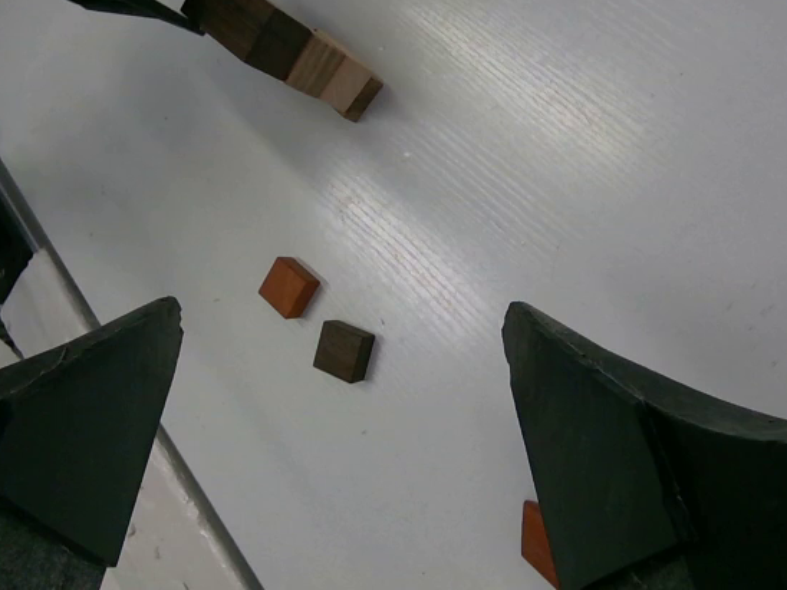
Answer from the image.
Horizontal direction the reddish-brown block at x=289, y=287 must be moved in the image to align with the gripper: right.
Measured along the camera's axes, the move that sends the reddish-brown block at x=289, y=287 to where the dark brown wooden cube at x=343, y=349 is comes to 3.5 cm right, 3.5 cm down and 2.3 cm back.
